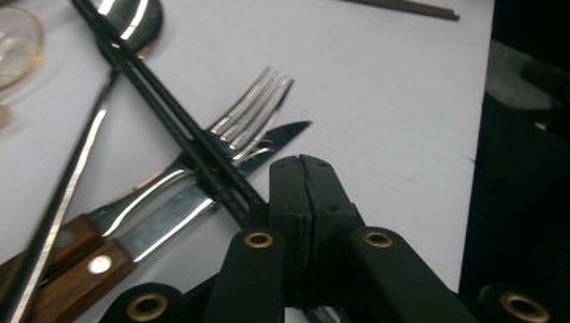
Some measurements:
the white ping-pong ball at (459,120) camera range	not found
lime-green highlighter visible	no
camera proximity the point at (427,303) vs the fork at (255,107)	the point at (427,303)
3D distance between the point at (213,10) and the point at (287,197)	17.5 centimetres
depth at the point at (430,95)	21.9 centimetres
